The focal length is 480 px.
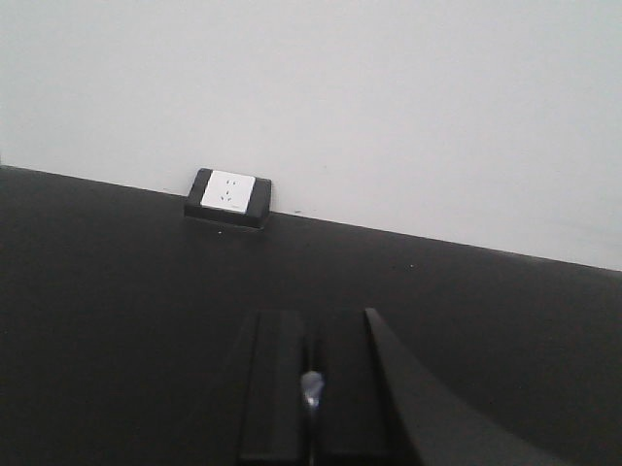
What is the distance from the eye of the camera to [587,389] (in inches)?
23.18

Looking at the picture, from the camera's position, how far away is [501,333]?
671 millimetres

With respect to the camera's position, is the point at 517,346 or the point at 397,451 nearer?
the point at 397,451

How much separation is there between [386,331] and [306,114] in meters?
0.78

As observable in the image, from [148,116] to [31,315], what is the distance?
449mm

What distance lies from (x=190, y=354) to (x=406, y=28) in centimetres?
60.0

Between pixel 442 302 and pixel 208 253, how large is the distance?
36.9cm

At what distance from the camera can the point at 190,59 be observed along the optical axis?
0.85 meters

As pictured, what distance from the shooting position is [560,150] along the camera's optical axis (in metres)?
0.83

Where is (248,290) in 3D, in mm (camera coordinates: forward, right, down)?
(679, -91, 102)

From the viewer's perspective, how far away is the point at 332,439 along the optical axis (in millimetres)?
77

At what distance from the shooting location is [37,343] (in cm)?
52.9

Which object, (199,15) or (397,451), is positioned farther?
(199,15)

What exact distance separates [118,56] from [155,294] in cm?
47.0

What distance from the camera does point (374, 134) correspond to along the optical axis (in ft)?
2.83

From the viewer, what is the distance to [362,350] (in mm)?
100

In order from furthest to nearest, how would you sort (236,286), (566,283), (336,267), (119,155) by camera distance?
1. (119,155)
2. (566,283)
3. (336,267)
4. (236,286)

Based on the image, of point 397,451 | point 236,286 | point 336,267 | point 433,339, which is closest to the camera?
point 397,451

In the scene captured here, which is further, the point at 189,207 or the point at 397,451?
the point at 189,207

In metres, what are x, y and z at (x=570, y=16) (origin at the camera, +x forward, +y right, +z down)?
(0.751, 0.400, -0.318)

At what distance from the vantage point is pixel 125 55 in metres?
0.86

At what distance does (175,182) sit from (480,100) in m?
0.58

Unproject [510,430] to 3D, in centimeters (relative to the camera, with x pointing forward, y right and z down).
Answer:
(50.8, 20.7, 22.2)
